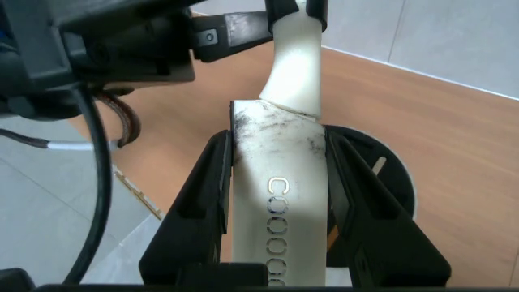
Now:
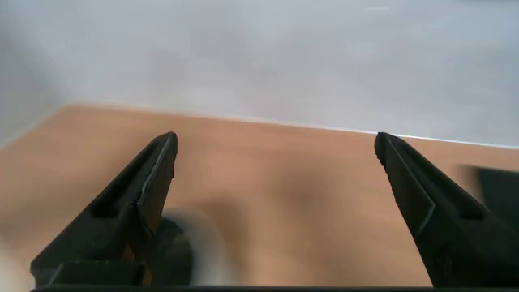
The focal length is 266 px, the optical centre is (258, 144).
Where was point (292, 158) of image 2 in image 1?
[449, 114]
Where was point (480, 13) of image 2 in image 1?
out of view
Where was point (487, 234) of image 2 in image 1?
on the gripper
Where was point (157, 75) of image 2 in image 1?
out of view
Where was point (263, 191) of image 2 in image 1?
[410, 141]
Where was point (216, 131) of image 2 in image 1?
[353, 65]
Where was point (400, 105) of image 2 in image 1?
out of view
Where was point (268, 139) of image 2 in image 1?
[419, 87]
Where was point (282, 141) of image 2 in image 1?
[438, 92]
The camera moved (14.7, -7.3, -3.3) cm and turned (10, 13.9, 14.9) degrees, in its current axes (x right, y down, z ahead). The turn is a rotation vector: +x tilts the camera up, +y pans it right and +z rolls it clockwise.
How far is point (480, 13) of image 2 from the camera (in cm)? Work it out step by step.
In image 1: out of view, so can't triangulate
Depth ≈ 42.1 cm
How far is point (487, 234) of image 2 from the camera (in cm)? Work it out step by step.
In image 1: it moves with the camera, so can't triangulate
Depth ≈ 7.0 cm
